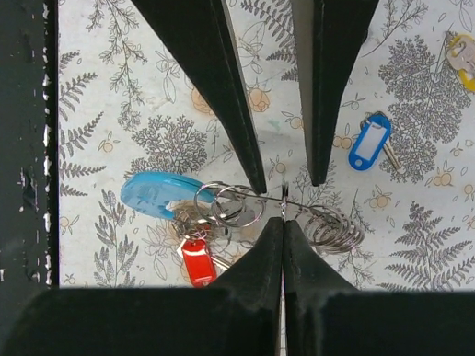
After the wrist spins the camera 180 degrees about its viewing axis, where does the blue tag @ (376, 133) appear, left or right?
left
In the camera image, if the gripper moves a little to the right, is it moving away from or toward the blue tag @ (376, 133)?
toward
